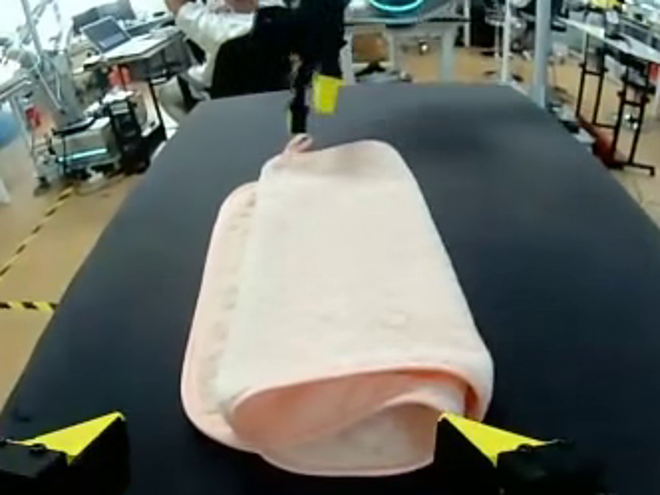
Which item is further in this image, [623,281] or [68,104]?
[68,104]

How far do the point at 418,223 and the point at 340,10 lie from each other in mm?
313

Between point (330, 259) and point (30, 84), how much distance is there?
9.437ft

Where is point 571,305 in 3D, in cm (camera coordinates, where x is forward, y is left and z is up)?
(33.1, -21.8, -4.9)

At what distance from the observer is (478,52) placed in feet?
12.49

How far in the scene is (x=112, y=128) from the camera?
2.18 metres

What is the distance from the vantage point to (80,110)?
224.5cm

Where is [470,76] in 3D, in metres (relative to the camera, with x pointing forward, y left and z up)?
(3.149, -1.185, 1.399)

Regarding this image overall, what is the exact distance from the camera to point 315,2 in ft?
1.55

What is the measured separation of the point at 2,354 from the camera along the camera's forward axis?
4.010ft

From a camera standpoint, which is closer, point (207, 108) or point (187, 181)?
point (187, 181)

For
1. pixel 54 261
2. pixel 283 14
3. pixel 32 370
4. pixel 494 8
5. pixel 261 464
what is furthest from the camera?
pixel 494 8

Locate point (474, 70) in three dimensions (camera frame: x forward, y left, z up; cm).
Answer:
(329.2, -128.4, 152.5)

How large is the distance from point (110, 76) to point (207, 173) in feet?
10.35

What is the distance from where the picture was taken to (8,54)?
68.84 inches

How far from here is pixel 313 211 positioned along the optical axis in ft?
1.32

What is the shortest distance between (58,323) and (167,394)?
0.16 metres

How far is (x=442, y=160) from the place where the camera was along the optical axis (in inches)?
21.43

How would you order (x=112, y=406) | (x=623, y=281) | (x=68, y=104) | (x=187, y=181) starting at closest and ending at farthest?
(x=112, y=406)
(x=623, y=281)
(x=187, y=181)
(x=68, y=104)

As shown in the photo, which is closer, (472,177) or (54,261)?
(472,177)

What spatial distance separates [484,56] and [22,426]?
4.37 meters

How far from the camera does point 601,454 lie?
0.22 m

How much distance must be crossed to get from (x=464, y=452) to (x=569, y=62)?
488.7 centimetres
